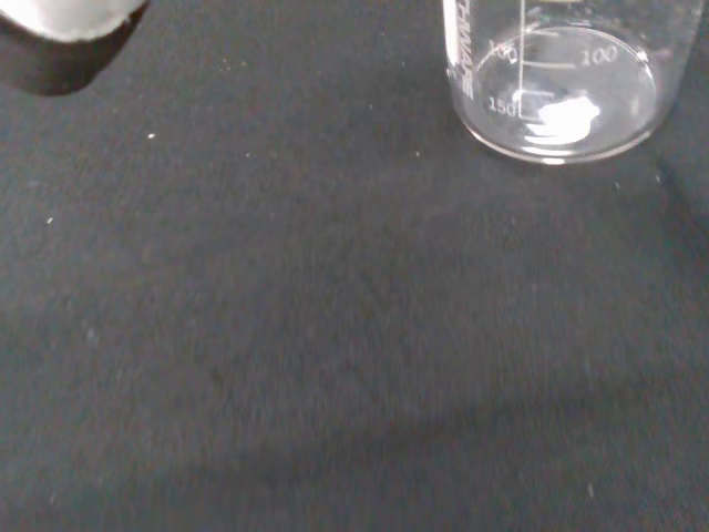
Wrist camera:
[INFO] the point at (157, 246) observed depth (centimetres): 19.4
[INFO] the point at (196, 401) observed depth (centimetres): 16.4
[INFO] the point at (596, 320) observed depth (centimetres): 15.8
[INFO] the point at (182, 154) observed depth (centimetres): 21.3
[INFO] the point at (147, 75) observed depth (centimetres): 23.8
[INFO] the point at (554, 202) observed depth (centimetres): 17.9
